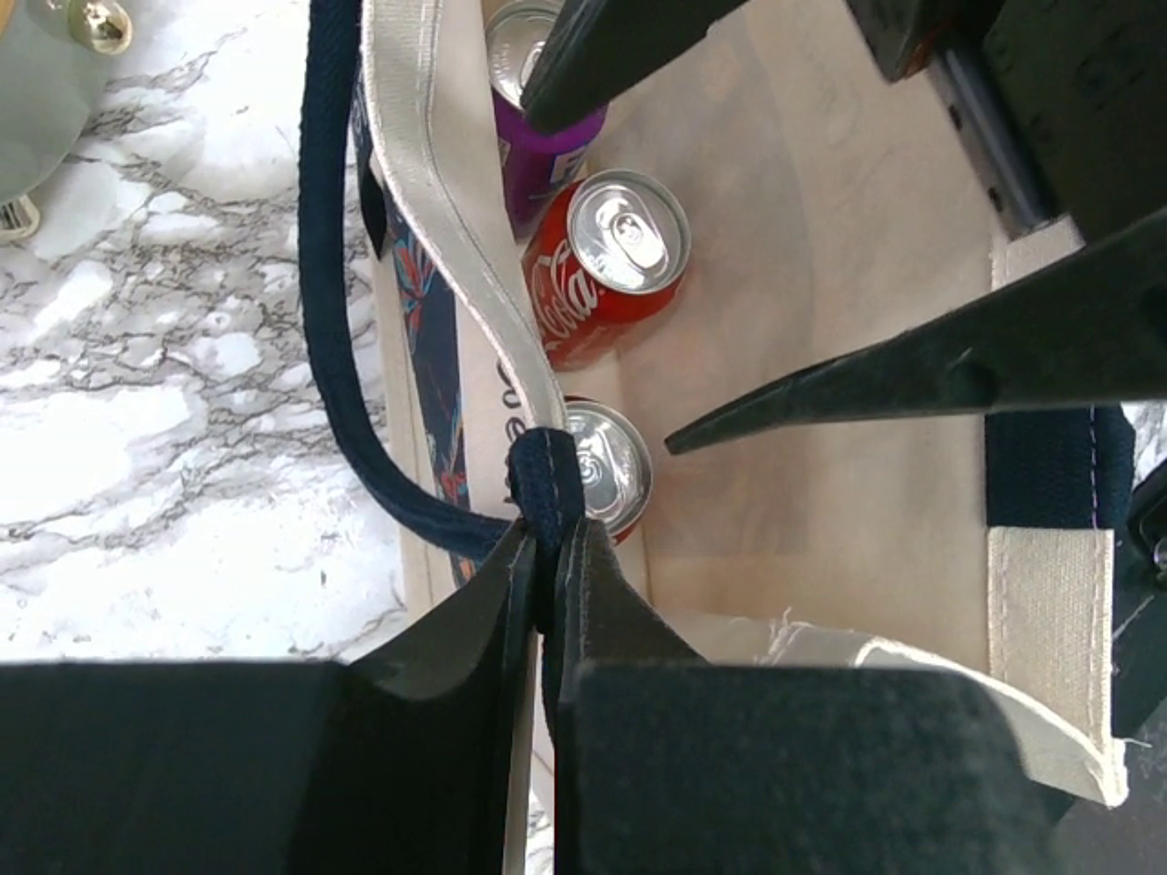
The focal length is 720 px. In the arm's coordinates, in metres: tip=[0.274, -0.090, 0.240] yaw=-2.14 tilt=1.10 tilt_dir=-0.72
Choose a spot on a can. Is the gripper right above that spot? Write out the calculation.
Can: at (606, 259)
Spot straight below the gripper: (445, 569)
Error right in the picture ≈ 0.047 m
Error up in the picture ≈ 0.120 m
Picture right, in the arm's axes = (cos(yaw), sin(yaw)) = (cos(-2.14), sin(-2.14)) = (-0.539, -0.842)
Picture up, in the arm's axes = (-sin(yaw), cos(yaw)) = (0.842, -0.539)
Move = error right · picture right + error up · picture up = 0.047 · (-0.539, -0.842) + 0.120 · (0.842, -0.539) = (0.076, -0.104) m
Goal = tip + move = (0.274, -0.090) + (0.076, -0.104) = (0.350, -0.194) m
Distance to move = √(0.076² + (-0.104)²) = 0.129 m
Lined up (within 0.02 m)? 0.129 ≥ 0.02, so no
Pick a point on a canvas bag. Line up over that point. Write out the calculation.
Canvas bag: at (832, 545)
Spot straight below the gripper: (445, 569)
Error right in the picture ≈ 0.129 m
Error up in the picture ≈ 0.005 m
Picture right, in the arm's axes = (cos(yaw), sin(yaw)) = (cos(-2.14), sin(-2.14)) = (-0.539, -0.842)
Picture up, in the arm's axes = (-sin(yaw), cos(yaw)) = (0.842, -0.539)
Move = error right · picture right + error up · picture up = 0.129 · (-0.539, -0.842) + 0.005 · (0.842, -0.539) = (-0.065, -0.111) m
Goal = tip + move = (0.274, -0.090) + (-0.065, -0.111) = (0.209, -0.201) m
Distance to move = √((-0.065)² + (-0.111)²) = 0.129 m
Already lined up (within 0.02 m)? 0.129 ≥ 0.02, so no
